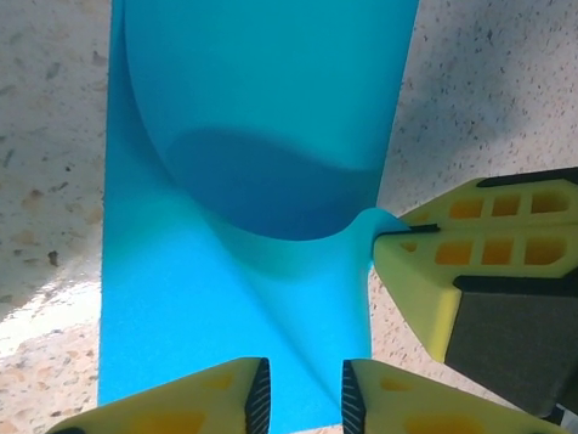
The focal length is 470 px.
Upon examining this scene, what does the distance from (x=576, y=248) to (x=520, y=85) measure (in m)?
0.121

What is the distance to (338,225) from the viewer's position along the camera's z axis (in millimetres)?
160

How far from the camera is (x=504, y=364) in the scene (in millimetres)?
131

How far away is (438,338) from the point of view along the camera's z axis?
0.450 ft

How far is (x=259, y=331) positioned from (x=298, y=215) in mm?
40

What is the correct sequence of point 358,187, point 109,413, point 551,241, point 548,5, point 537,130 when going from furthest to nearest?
point 537,130 > point 548,5 > point 358,187 > point 551,241 > point 109,413

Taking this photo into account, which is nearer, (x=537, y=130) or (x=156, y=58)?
(x=156, y=58)

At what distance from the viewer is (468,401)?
6.9 centimetres

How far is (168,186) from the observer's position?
115 mm

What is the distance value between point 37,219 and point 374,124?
0.339ft

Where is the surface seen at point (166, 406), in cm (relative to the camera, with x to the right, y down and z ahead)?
(-1.8, 2.8, 7.0)

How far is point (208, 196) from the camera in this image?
12.3 centimetres

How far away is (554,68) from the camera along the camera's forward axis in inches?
9.04

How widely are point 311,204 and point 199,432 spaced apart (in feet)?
0.306

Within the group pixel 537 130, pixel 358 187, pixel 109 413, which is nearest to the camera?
pixel 109 413

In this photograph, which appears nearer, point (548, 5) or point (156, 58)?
point (156, 58)

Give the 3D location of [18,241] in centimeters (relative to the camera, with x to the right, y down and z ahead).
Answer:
(-5.5, 0.5, 9.7)

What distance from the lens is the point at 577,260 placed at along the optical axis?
115 mm

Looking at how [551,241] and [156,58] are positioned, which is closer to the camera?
[156,58]

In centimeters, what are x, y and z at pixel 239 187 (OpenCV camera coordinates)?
(-1.3, -0.8, 12.9)

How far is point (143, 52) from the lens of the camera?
3.97 inches

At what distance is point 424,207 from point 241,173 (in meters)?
0.066
